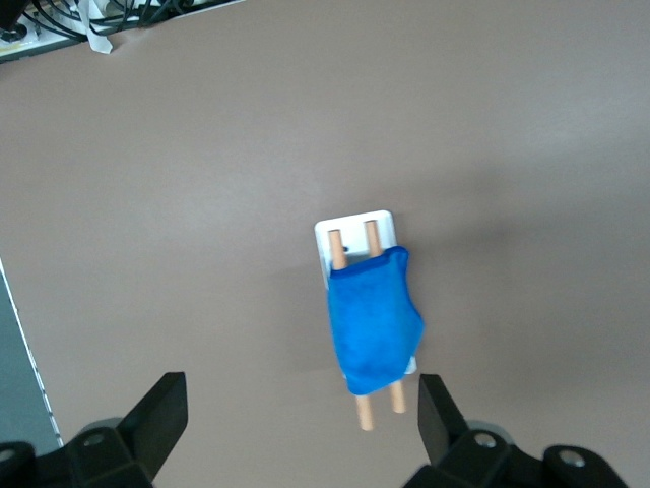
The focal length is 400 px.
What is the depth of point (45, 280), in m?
0.61
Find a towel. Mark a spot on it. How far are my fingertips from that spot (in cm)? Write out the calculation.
Where the fingertips would meet: at (303, 397), depth ~ 16.4 cm
Towel: at (378, 327), depth ~ 44.8 cm
Forward = object depth - fingertip depth = 44.8 - 16.4 = 28.4 cm
Right of the fingertips ~ 6.7 cm
Down from the fingertips ~ 2.8 cm
Total distance = sqrt(forward**2 + right**2 + down**2) = sqrt(28.4**2 + 6.7**2 + 2.8**2) = 29.3 cm
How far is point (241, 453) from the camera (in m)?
0.63
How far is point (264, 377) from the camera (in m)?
0.60
